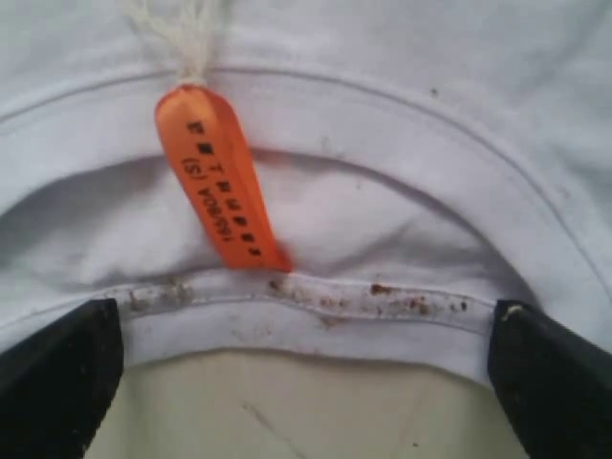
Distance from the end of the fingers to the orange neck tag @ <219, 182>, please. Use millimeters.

45

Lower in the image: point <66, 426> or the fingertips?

point <66, 426>

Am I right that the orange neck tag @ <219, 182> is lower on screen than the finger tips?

no

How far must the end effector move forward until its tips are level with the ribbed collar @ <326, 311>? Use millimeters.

10

